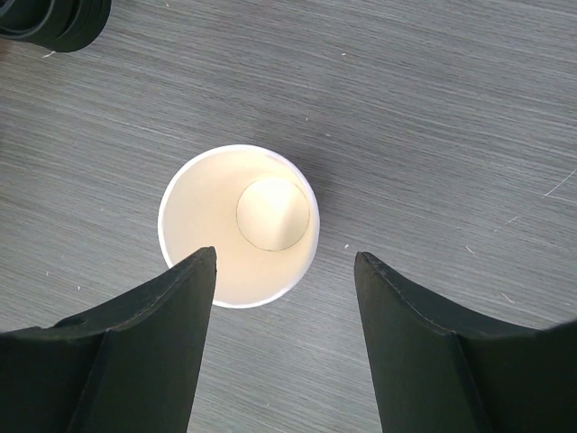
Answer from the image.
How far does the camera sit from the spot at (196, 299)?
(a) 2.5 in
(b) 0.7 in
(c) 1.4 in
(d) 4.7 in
(d) 4.7 in
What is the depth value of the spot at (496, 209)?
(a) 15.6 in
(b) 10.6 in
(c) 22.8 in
(b) 10.6 in
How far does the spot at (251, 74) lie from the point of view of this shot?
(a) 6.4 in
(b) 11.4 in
(b) 11.4 in
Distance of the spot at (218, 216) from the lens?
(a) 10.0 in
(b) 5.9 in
(a) 10.0 in
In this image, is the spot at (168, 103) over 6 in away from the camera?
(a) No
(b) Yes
(b) Yes
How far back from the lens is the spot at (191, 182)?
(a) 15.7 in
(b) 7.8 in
(b) 7.8 in
